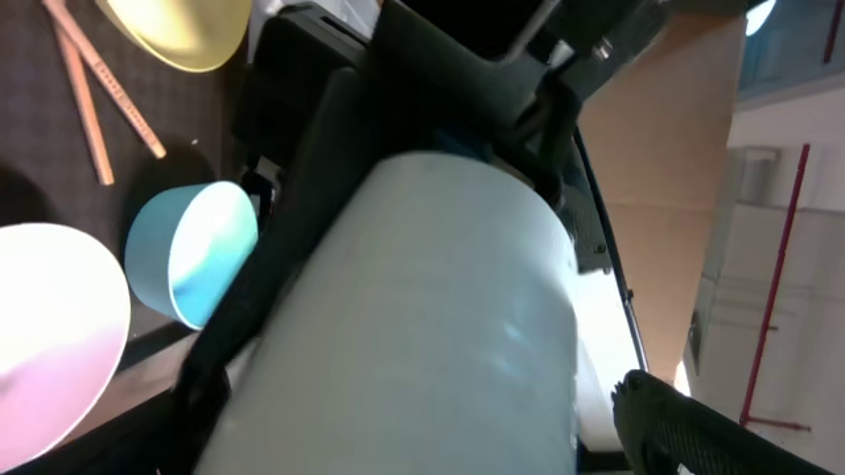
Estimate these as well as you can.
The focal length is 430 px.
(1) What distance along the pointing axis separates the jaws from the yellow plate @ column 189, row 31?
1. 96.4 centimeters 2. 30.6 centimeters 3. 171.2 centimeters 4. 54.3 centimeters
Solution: 2. 30.6 centimeters
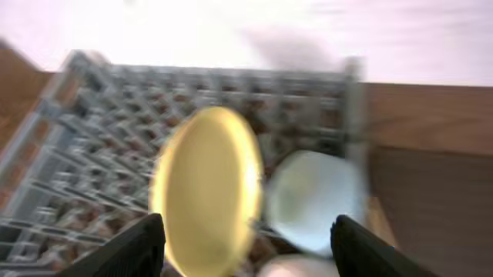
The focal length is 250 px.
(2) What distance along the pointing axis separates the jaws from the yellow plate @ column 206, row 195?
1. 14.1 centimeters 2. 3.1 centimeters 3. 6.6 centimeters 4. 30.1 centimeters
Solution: 1. 14.1 centimeters
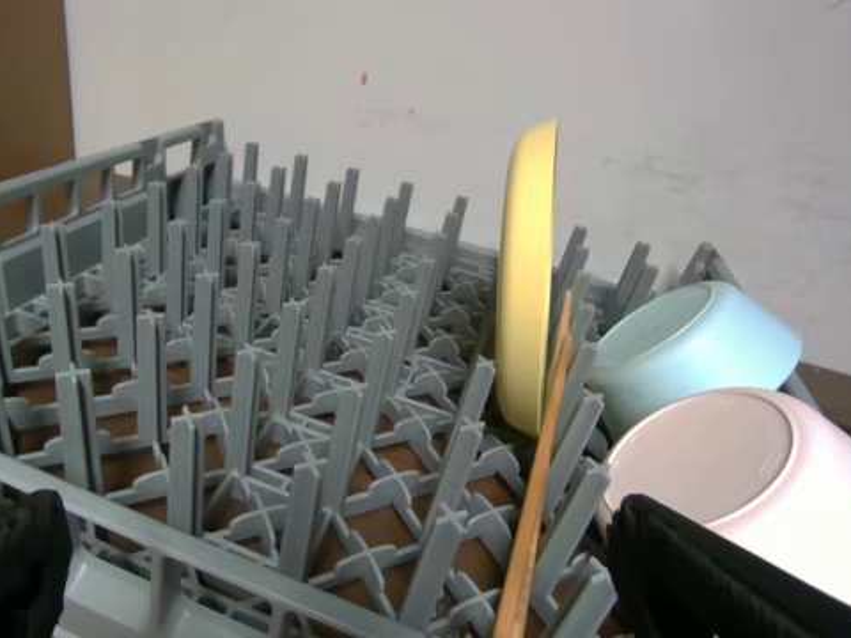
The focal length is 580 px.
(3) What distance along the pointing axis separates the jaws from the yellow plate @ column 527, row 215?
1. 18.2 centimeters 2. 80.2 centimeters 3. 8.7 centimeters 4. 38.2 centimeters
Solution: 1. 18.2 centimeters
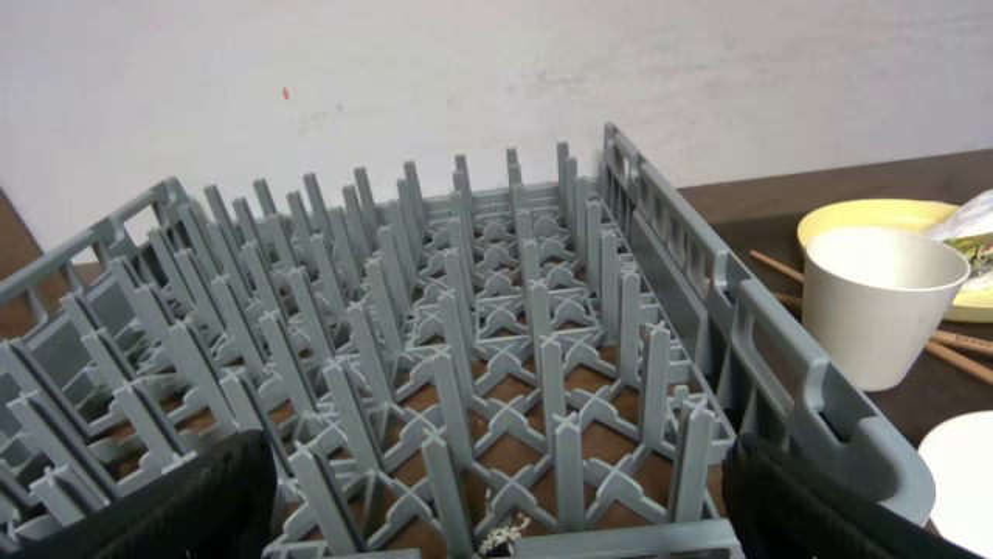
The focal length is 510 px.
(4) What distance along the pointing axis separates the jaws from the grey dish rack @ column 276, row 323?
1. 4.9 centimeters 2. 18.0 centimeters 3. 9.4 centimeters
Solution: 2. 18.0 centimeters
